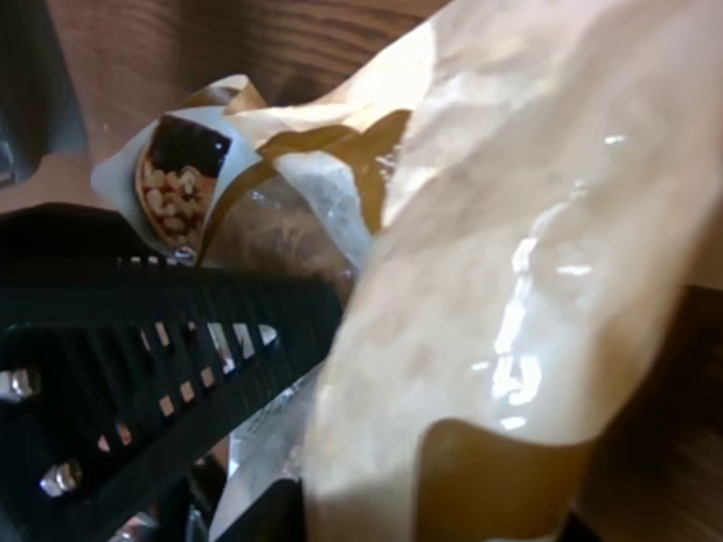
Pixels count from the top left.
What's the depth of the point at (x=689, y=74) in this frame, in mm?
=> That's 68 mm.
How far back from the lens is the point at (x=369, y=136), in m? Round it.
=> I'd say 0.11 m.
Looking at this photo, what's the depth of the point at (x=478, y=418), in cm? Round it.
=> Its depth is about 7 cm.
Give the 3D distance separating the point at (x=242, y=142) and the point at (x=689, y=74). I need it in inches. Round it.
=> About 4 in apart.
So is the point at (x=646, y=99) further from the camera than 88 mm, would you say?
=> Nope.
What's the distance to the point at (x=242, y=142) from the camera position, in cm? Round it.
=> The camera is 14 cm from the point at (x=242, y=142).
